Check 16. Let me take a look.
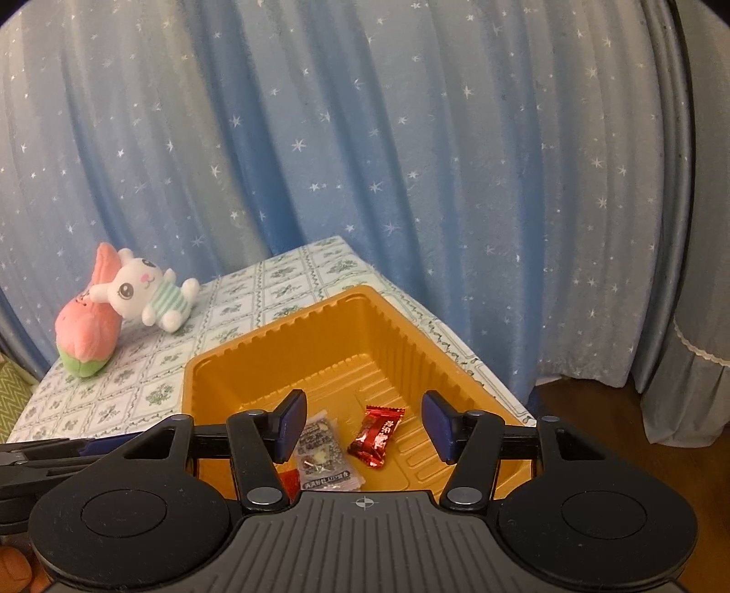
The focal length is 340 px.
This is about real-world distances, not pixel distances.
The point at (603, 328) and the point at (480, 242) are 58 cm apart.
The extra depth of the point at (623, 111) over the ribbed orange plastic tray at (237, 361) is 23 cm.
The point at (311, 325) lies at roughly 35 cm from the camera.
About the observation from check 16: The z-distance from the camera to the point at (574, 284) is 90 cm.
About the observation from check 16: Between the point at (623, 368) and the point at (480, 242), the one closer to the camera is the point at (480, 242).
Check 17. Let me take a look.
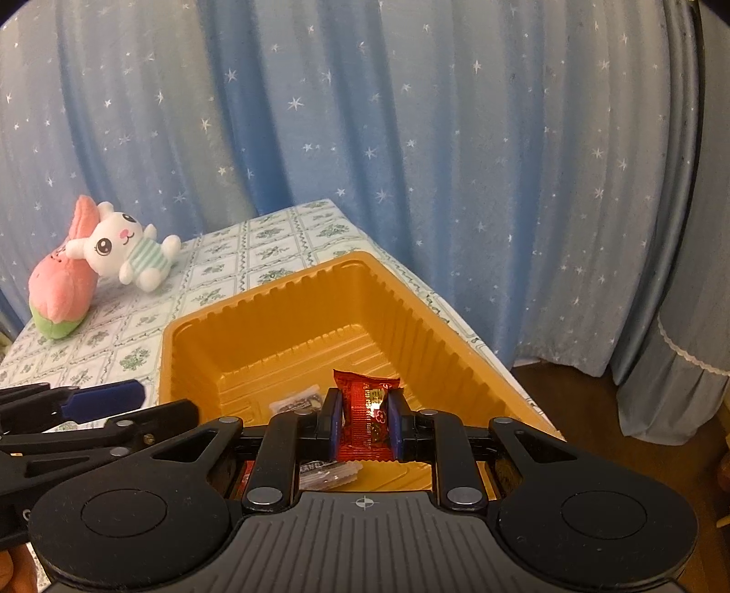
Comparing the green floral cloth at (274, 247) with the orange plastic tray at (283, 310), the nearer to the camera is the orange plastic tray.
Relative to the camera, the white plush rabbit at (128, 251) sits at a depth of 43 cm.
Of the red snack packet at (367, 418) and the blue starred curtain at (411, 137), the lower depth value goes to the red snack packet.
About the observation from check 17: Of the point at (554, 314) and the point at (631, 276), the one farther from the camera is the point at (554, 314).
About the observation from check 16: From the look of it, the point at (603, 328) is 92 cm from the camera.
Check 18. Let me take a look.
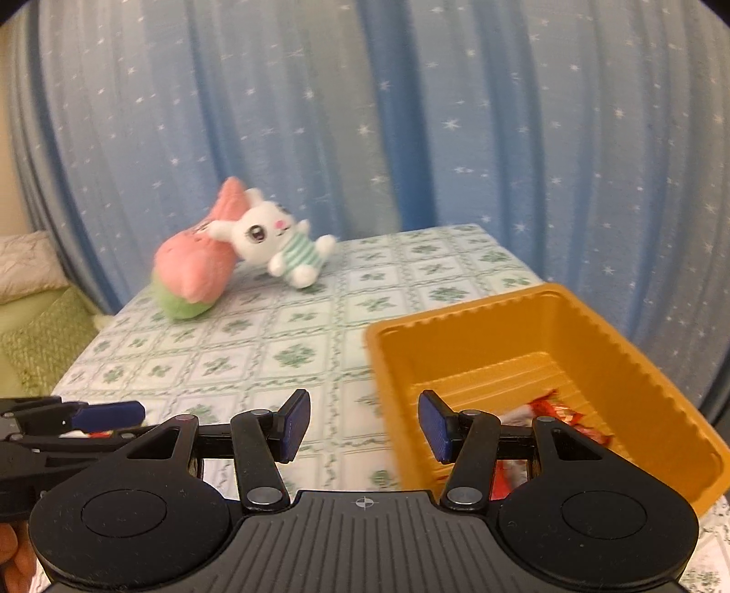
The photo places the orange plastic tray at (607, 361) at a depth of 23 cm.
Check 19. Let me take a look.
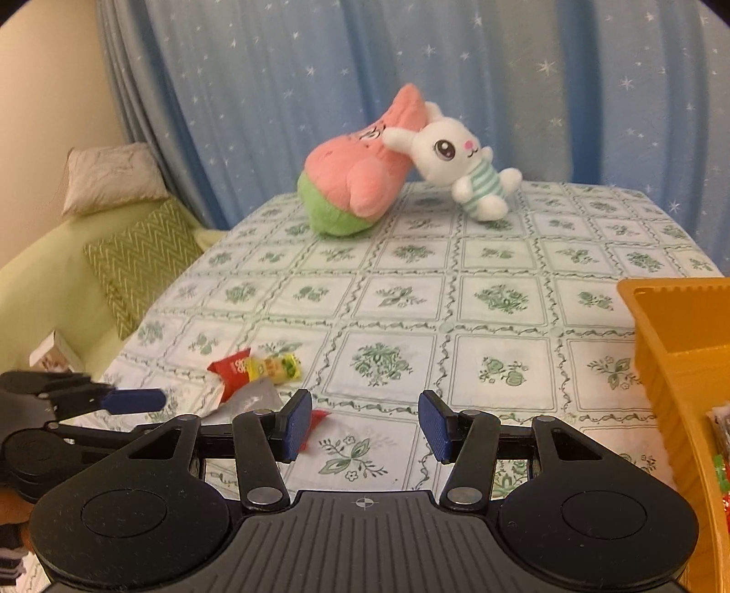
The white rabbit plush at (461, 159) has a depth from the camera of 39 cm.
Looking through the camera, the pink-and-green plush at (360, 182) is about 37 cm away.
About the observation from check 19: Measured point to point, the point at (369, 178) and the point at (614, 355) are 31 cm apart.
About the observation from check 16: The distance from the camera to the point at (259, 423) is 9 cm.
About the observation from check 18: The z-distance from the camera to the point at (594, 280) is 69 cm.
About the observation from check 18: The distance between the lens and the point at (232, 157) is 78 cm.
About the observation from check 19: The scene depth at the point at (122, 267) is 91 cm.
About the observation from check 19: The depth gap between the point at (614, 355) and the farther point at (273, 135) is 63 cm.
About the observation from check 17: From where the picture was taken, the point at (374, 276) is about 30 cm away.
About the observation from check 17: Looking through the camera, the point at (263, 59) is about 52 cm away.
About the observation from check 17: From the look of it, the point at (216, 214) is 65 cm from the camera.
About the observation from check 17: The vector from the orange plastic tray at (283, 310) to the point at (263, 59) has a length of 57 cm.
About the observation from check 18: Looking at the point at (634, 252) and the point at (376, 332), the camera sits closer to the point at (376, 332).
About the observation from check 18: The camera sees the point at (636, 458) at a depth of 19 cm.
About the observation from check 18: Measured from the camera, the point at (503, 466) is 20 cm away.
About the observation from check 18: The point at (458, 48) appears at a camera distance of 50 cm.
